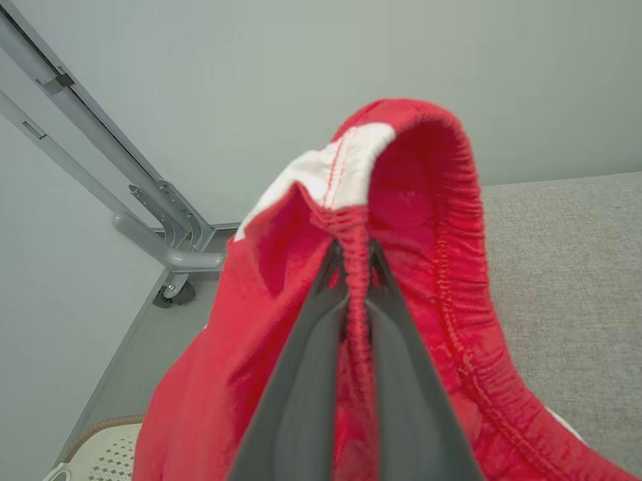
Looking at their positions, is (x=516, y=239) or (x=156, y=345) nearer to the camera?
(x=516, y=239)

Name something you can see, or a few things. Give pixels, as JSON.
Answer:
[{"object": "pale perforated basket", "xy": [107, 454]}]

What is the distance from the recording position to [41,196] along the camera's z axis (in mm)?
588

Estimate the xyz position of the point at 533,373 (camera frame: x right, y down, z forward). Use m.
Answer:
(0.111, 0.069, 0.162)

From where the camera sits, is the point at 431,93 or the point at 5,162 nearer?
the point at 431,93

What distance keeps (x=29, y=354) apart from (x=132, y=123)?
45.3 centimetres

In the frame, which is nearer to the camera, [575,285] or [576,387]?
[576,387]

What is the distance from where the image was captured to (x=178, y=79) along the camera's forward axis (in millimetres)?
551

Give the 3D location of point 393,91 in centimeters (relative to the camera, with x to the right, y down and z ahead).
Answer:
(10.9, -22.3, 47.0)

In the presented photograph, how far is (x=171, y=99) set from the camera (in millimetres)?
586

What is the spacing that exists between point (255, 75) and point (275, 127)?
0.303ft

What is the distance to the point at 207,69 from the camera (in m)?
0.523

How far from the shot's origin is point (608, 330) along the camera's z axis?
6.34 inches

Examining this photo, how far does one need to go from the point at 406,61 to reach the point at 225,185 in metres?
0.459

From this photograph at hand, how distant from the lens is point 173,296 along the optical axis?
79.9 centimetres

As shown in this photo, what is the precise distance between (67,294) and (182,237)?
0.279m

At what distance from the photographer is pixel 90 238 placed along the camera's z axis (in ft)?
2.183

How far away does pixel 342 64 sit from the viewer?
460 millimetres
